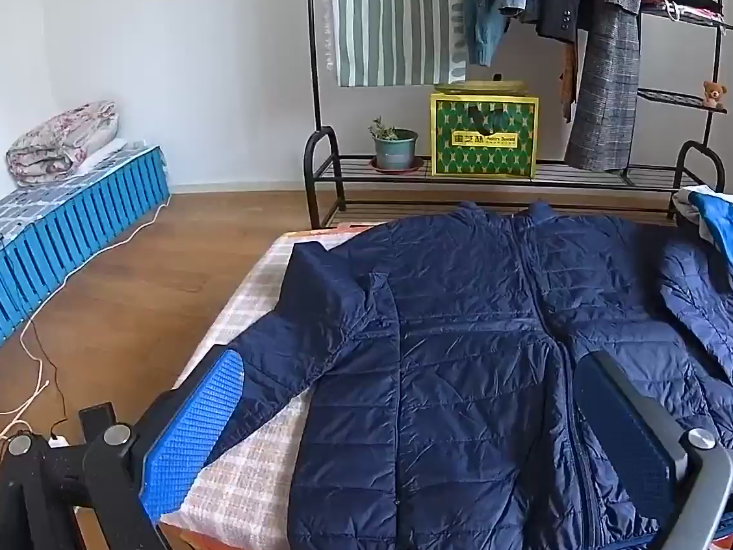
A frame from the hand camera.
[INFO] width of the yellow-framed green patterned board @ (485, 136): 0.4 m.
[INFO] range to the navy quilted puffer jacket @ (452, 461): 0.4 m.
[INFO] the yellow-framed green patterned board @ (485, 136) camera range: 1.3 m.
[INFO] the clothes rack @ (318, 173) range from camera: 1.5 m.
